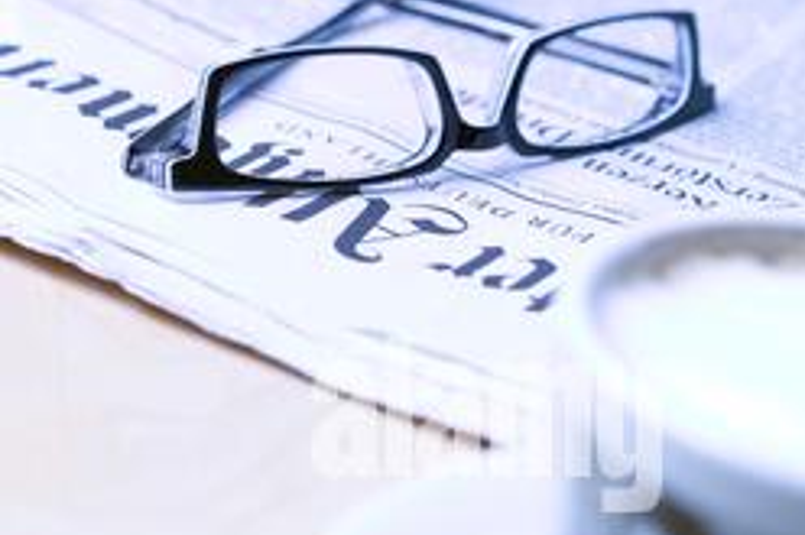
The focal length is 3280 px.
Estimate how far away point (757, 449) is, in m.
0.548
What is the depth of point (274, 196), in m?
0.754
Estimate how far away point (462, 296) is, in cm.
72.4
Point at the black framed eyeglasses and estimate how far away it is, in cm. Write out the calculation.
Position in the image: (404, 82)
Edge pixels: (202, 76), (709, 89)
Apparent size = √((709 - 202)² + (89 - 76)²) = 507 px
True size ≈ 12.5 cm
Depth = focal length · true size / apparent size = 3280 · 12.5 / 507 = 80.9 cm
